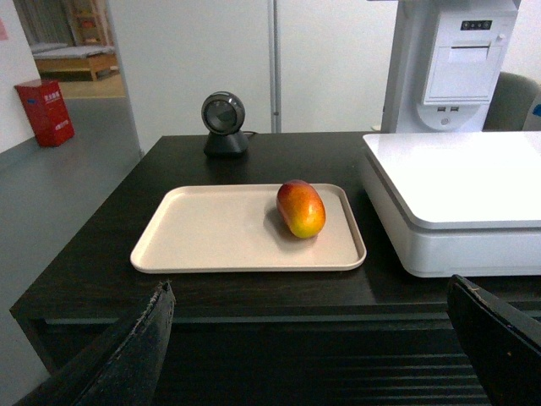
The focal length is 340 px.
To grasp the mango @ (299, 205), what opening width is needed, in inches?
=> 2.3
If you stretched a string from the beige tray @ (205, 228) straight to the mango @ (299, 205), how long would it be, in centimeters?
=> 14.7
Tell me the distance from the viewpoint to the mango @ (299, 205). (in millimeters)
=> 453
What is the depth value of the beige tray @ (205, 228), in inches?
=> 19.7
